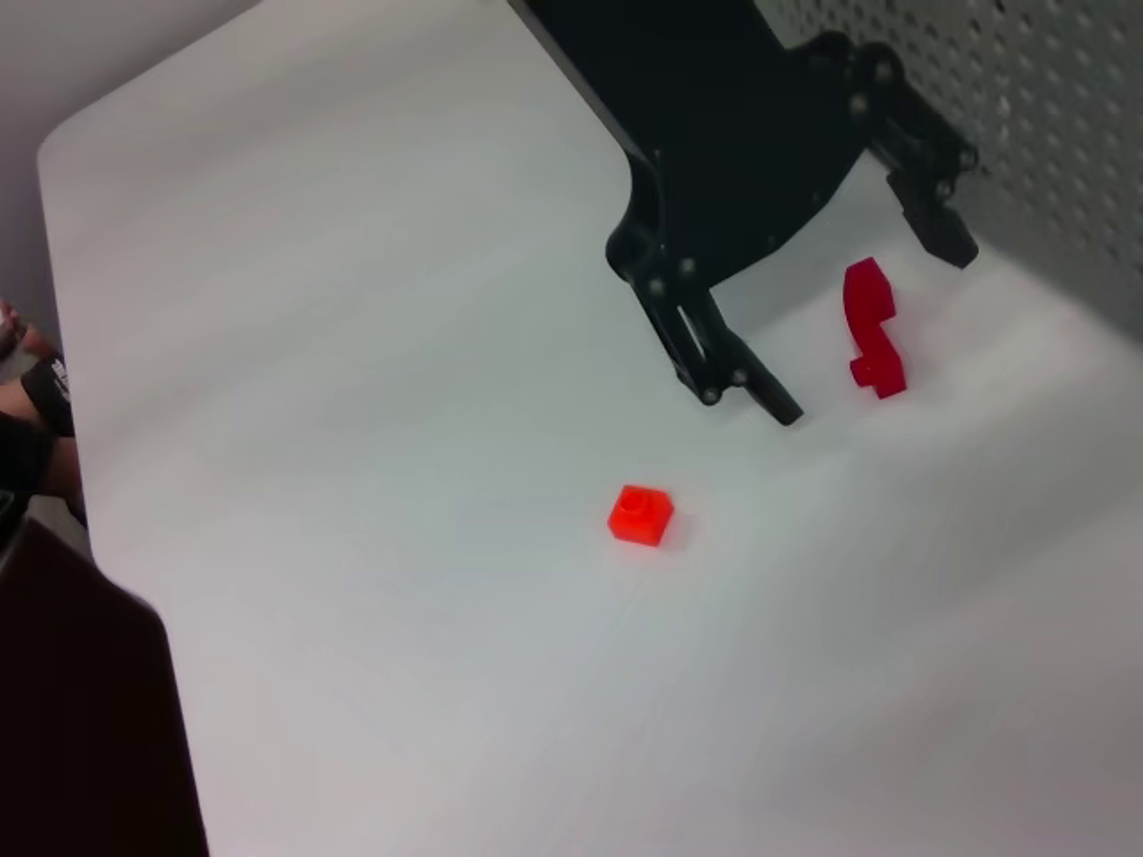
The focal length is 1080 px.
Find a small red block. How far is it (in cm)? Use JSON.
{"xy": [640, 516], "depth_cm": 34.3}
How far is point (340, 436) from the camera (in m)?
0.432
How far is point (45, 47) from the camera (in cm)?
67.9
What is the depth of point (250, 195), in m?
0.566
